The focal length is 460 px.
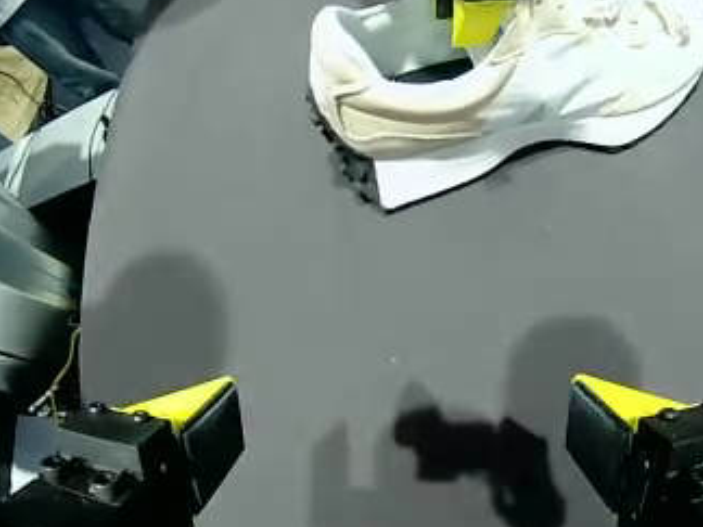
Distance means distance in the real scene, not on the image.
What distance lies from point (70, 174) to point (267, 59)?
586mm

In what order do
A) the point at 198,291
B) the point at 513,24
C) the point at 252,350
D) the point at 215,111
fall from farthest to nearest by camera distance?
1. the point at 215,111
2. the point at 198,291
3. the point at 252,350
4. the point at 513,24

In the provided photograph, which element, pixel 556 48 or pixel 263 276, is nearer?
pixel 556 48

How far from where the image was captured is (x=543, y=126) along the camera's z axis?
0.249 metres

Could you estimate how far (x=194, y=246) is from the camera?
1.064 feet

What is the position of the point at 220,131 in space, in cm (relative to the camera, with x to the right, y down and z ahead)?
(-10.9, -10.6, 35.5)

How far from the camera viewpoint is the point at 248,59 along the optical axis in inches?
14.84

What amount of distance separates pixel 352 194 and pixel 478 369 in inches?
5.44

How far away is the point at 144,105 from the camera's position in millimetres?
401

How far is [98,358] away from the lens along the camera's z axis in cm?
31.9

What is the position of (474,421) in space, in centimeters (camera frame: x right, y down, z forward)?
(6.4, 8.7, 23.4)

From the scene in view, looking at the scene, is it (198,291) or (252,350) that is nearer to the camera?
(252,350)

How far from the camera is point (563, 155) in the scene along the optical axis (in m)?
0.266

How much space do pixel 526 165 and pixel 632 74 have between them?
0.090 metres

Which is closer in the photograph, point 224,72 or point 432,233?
point 432,233

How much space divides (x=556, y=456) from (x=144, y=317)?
0.288 m

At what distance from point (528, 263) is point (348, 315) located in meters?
0.110

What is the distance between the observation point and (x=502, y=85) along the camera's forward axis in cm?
21.2

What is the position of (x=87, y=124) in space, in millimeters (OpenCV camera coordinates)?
(-526, -255, 769)

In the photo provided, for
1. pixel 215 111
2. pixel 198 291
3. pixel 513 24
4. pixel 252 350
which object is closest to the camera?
pixel 513 24

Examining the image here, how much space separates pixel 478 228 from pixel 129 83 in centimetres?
39.0

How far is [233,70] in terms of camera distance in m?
0.378

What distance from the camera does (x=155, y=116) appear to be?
38.9 cm
